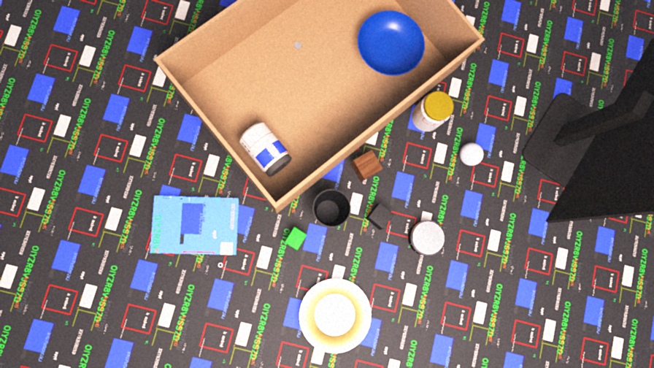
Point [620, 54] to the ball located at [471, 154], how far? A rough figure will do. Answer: 549 millimeters.
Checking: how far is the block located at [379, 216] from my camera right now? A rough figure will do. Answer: 1062 millimeters.
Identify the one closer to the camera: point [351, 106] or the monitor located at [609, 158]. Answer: The monitor located at [609, 158].
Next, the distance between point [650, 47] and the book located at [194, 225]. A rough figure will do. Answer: 1154 millimeters.
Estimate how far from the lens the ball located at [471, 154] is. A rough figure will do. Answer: 1095 millimeters.
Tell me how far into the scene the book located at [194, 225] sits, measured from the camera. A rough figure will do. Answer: 1051 millimeters.
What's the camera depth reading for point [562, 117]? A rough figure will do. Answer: 1178 millimeters.
